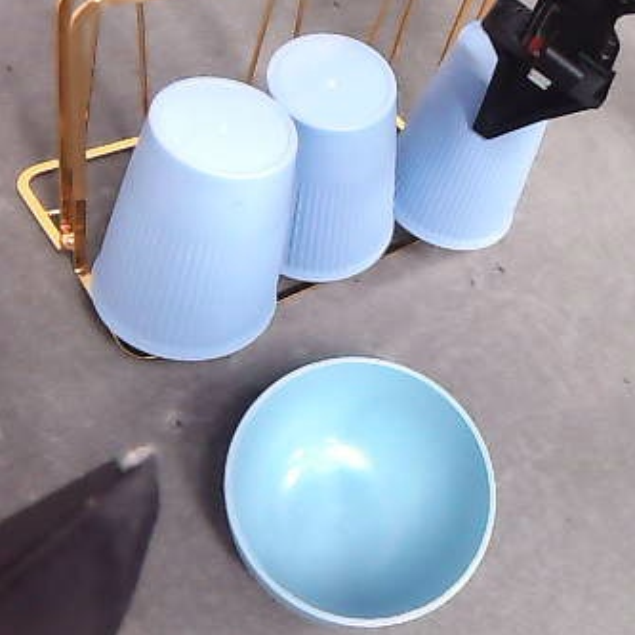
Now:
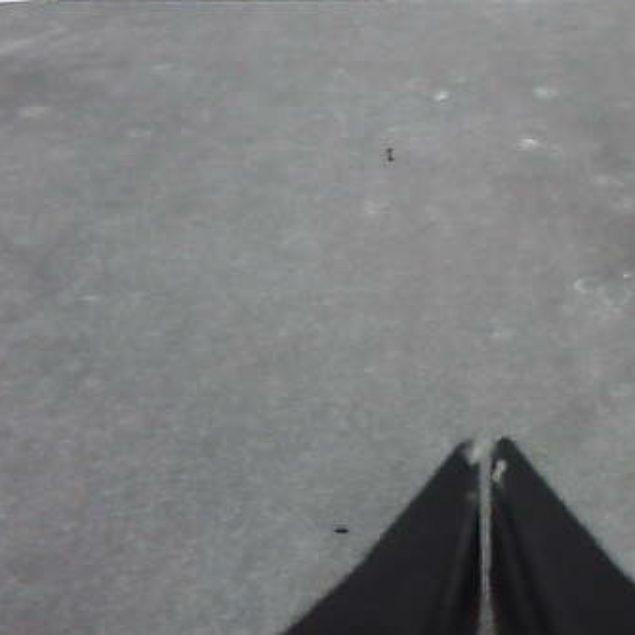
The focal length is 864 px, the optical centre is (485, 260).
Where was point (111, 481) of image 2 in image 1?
out of view
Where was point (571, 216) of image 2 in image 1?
hidden
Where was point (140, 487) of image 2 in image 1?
out of view
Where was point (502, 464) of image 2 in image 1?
on the gripper
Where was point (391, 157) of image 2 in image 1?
hidden
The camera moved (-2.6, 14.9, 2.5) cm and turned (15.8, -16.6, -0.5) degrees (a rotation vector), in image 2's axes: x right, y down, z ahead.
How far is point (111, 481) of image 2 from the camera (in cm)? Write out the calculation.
Same point in image 1: out of view, so can't triangulate
Depth by eye ≈ 28.4 cm
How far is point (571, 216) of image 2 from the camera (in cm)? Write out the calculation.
Same point in image 1: hidden, so can't triangulate
Depth by eye ≈ 42.3 cm
